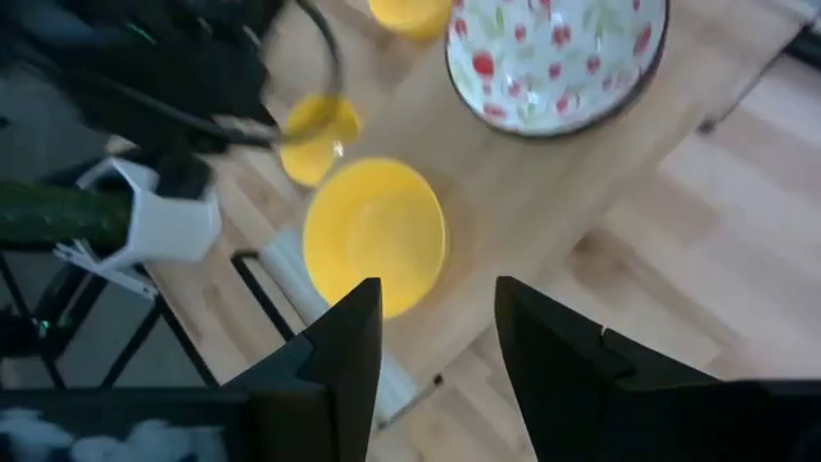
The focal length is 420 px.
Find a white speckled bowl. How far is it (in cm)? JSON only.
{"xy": [552, 58], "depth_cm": 27.4}
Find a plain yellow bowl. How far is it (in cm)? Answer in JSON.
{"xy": [375, 236], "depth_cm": 34.1}
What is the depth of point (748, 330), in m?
0.363
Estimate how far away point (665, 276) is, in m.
0.393
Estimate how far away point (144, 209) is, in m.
0.516
